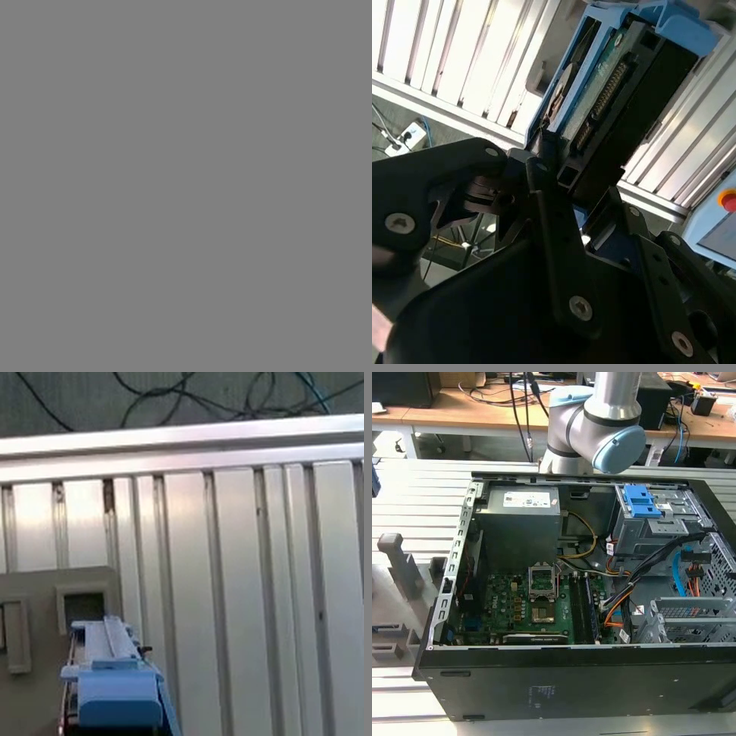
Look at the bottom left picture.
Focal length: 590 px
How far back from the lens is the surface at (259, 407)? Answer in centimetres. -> 137.4 cm from the camera.
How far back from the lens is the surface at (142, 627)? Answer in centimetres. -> 46.5 cm from the camera.
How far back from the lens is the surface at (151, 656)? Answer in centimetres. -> 46.6 cm from the camera.
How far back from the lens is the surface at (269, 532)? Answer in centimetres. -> 48.9 cm from the camera.
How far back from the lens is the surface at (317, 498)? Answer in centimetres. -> 49.6 cm from the camera.
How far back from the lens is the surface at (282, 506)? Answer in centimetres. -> 49.1 cm from the camera.
